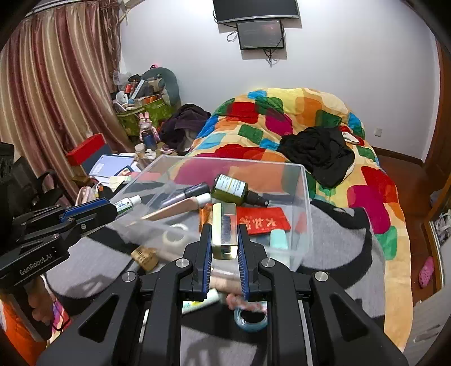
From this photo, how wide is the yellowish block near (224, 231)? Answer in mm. 17
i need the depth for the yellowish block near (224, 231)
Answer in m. 0.113
